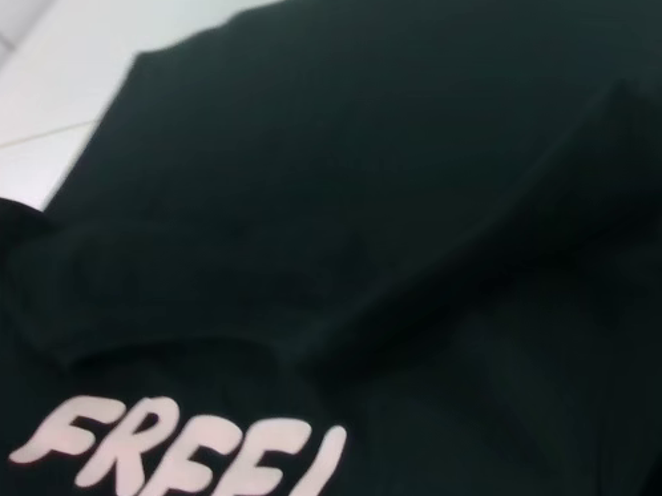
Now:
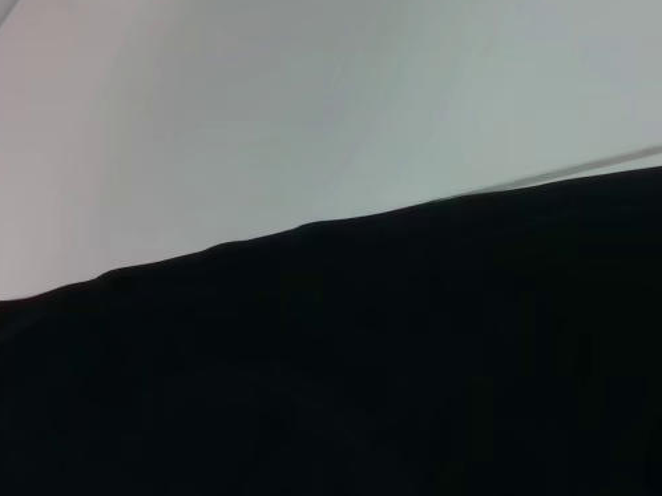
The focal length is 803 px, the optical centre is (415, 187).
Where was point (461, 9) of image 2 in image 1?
out of view
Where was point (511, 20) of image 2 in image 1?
out of view
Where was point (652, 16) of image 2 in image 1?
out of view
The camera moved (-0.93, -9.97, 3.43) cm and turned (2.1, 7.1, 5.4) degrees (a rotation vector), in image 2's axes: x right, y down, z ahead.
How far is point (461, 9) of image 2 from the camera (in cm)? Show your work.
Match in image 1: out of view, so can't triangulate
Estimated depth ≈ 52.1 cm
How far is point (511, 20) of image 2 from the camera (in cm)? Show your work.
Match in image 1: out of view, so can't triangulate
Estimated depth ≈ 48.5 cm
